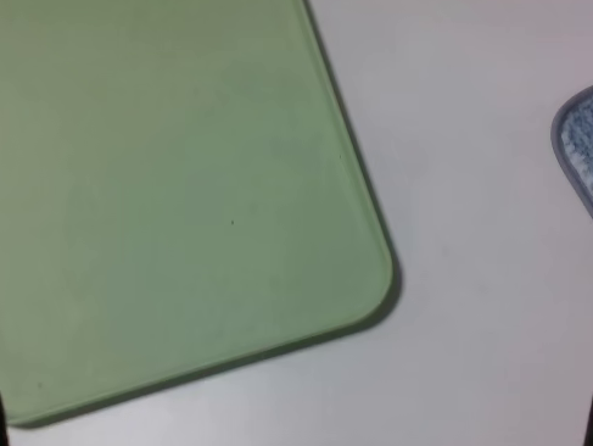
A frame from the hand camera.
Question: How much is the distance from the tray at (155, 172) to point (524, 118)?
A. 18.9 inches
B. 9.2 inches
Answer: B

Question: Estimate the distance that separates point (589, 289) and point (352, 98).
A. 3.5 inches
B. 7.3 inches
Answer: B

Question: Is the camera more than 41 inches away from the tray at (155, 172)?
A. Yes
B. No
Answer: B

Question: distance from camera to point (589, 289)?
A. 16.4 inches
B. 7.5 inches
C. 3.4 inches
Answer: A

